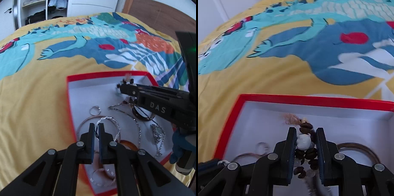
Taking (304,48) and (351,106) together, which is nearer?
(351,106)

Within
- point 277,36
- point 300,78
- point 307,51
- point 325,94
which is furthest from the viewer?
point 277,36

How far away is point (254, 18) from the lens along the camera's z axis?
0.523 m

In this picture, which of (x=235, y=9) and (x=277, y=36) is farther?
(x=235, y=9)

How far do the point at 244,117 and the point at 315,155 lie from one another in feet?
0.414

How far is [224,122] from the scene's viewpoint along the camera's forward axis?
20.5 centimetres

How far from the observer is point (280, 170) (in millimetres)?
70

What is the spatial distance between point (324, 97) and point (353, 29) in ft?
0.740

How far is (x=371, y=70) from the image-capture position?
0.161m

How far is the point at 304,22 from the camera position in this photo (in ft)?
1.088

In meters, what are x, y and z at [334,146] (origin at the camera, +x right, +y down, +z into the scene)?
(0.029, 0.036, 0.091)

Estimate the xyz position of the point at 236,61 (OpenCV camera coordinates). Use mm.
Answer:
(-160, -95, 315)

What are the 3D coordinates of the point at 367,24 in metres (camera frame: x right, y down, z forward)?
(0.172, -0.180, 0.249)

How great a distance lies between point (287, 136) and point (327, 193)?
0.256 ft

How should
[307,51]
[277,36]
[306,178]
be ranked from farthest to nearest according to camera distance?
[277,36], [307,51], [306,178]

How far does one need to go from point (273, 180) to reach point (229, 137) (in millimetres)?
121

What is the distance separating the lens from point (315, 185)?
114 mm

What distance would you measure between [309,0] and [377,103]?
2.004 feet

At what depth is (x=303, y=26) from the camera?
0.317 m

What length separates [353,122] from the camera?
14.2 centimetres

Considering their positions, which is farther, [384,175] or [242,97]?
[242,97]

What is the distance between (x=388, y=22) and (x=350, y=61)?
0.711ft

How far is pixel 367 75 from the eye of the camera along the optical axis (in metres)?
0.160
